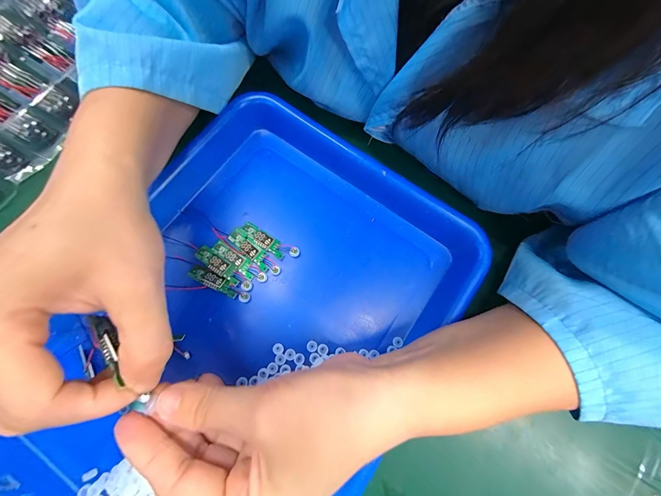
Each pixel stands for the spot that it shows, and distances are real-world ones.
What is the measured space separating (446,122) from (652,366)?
0.553ft

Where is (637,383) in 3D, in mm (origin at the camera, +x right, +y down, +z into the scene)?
(152, 67, 139)

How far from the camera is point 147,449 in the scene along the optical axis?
0.122 meters

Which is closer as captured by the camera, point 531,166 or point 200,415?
point 200,415

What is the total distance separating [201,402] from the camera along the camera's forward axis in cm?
12.7

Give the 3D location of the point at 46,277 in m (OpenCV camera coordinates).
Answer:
(-0.107, 0.011, 0.106)

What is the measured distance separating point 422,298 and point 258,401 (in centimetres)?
15.4

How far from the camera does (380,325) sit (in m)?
0.226

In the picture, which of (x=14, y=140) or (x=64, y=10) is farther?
(x=64, y=10)

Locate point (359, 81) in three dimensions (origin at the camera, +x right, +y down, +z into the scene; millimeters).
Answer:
(22, -125, 211)

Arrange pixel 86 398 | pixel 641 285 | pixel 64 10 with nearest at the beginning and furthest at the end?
pixel 86 398 → pixel 641 285 → pixel 64 10

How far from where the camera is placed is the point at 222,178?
25.1cm

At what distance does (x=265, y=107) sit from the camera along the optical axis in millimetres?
247

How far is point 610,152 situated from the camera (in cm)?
13.8

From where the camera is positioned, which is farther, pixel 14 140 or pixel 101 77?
pixel 14 140

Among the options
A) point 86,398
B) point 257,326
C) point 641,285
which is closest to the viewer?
point 86,398

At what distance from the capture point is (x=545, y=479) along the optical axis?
0.669ft

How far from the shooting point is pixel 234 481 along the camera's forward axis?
121 mm

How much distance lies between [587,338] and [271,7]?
27.6 cm

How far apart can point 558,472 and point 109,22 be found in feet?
1.391

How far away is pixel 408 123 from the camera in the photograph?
0.662 feet

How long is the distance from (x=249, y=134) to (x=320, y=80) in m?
0.080

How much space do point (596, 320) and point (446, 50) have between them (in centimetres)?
16.9
